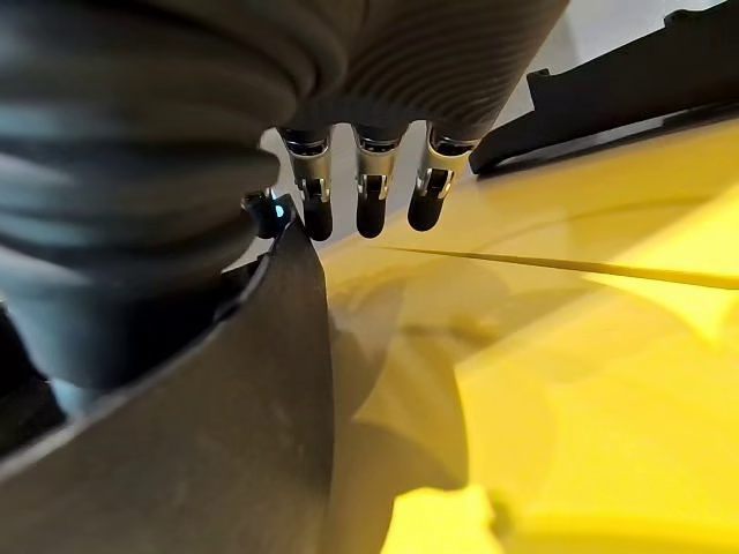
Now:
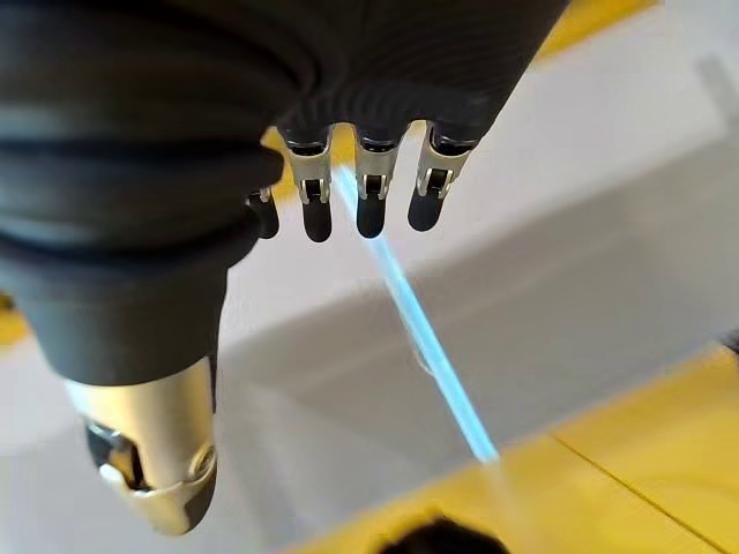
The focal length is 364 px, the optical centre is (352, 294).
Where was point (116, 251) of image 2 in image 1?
on the gripper
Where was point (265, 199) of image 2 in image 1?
on the gripper
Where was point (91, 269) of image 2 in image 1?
on the gripper
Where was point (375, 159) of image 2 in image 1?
on the gripper
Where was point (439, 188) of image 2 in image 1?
on the gripper
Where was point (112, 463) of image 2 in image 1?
moved
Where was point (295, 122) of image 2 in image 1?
on the gripper
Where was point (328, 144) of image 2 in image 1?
on the gripper
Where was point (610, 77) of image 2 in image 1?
out of view
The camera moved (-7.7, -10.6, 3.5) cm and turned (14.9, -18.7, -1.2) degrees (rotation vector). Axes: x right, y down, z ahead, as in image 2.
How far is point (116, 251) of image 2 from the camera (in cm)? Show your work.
Same point in image 1: it moves with the camera, so can't triangulate
Depth by eye ≈ 5.4 cm
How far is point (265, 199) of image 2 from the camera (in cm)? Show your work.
Same point in image 1: it moves with the camera, so can't triangulate
Depth by eye ≈ 14.9 cm
